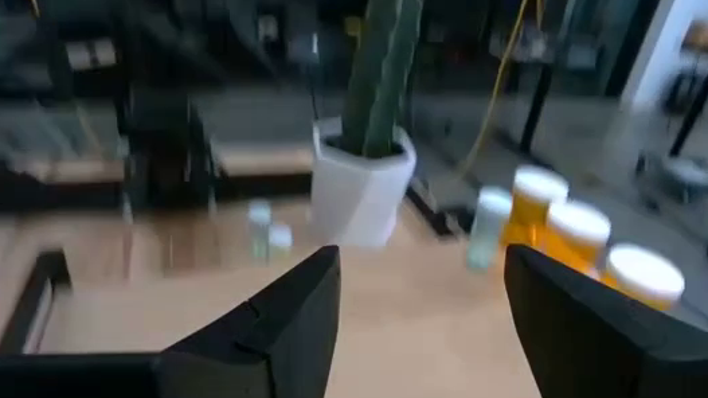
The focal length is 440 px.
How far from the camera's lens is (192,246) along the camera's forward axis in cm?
58.0

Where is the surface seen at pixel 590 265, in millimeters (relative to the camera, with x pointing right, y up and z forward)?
(177, -50, 311)

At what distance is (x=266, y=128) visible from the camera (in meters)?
3.033

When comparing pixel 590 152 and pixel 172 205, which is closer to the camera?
pixel 172 205

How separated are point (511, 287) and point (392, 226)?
51.9 cm

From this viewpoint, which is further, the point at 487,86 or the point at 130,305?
the point at 487,86

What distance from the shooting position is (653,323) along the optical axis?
62 millimetres

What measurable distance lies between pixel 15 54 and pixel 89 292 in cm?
91.5

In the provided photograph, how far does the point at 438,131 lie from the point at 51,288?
3417mm

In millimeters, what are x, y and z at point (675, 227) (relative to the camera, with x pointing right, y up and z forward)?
(1993, -181, 2524)

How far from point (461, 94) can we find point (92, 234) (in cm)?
371.9

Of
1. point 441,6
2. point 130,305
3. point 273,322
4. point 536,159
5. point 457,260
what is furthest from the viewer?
point 536,159

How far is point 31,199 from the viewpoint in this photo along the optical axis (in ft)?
1.975

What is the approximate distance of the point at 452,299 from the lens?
12.48 inches

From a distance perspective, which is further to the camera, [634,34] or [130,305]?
[634,34]

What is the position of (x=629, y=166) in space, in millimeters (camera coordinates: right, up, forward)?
(2226, 265, 3313)

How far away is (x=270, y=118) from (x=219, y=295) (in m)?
3.024

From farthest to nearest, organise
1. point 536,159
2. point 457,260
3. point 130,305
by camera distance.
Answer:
point 536,159, point 457,260, point 130,305

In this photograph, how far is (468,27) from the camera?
239.6 centimetres

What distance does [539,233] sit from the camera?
35.8cm

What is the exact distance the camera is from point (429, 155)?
306.3 cm

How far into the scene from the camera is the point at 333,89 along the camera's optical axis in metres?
3.639

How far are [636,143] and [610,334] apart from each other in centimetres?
458.7
